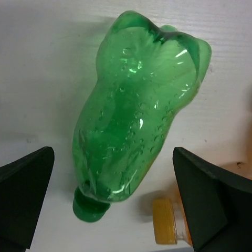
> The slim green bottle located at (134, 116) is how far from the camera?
Approx. 4.2 in
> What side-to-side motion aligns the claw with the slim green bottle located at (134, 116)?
Right: 0.5 in
